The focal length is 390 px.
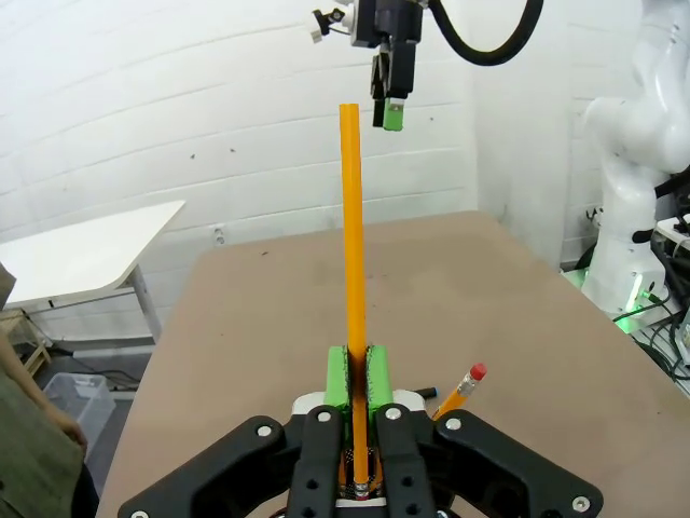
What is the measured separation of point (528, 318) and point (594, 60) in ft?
6.14

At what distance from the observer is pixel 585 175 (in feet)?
5.62

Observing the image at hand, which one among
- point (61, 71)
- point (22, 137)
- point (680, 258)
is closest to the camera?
point (680, 258)

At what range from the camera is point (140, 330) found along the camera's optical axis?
1876mm

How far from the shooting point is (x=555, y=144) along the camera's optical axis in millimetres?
1607

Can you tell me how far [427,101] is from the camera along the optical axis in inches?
59.45

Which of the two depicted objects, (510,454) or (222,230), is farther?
(222,230)

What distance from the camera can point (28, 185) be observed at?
1505 mm

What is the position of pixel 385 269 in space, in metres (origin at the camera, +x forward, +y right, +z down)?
(0.594, 0.062, 0.007)

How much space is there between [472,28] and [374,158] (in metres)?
0.72

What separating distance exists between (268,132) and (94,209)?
3.100ft

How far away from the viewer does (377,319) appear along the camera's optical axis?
0.48 metres

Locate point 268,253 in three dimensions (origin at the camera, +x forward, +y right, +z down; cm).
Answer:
(69.3, -13.6, -2.1)

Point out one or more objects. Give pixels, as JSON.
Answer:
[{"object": "pencil", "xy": [352, 216]}, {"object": "red eraser", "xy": [479, 371]}]

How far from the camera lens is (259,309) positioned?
0.53 metres

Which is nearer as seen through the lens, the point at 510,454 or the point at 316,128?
the point at 510,454

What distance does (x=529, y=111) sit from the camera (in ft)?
5.04

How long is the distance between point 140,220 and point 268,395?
0.90 meters
